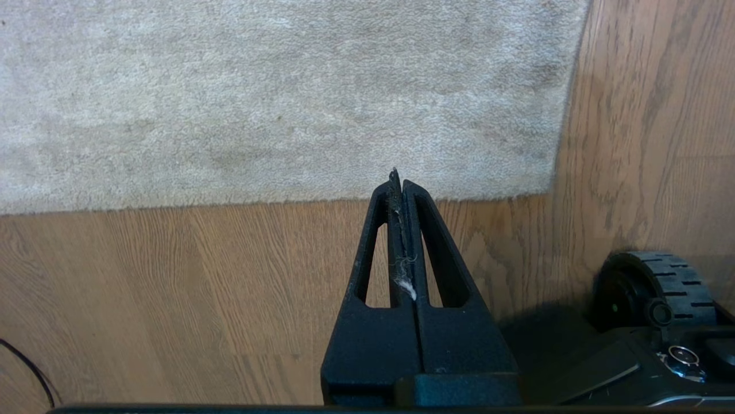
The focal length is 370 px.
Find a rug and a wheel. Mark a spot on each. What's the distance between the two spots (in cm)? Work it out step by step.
Rug: at (187, 102), depth ≈ 44.4 cm
Wheel: at (641, 276), depth ≈ 45.8 cm
Offset across the image ≈ 59.6 cm
Depth offset = 45.8 - 44.4 = 1.4 cm
Total distance = √(offset across the image² + depth offset²) = √(59.6² + 1.4²) = 59.6 cm
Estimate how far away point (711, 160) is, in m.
0.463
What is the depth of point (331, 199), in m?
0.495
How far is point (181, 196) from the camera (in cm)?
49.9
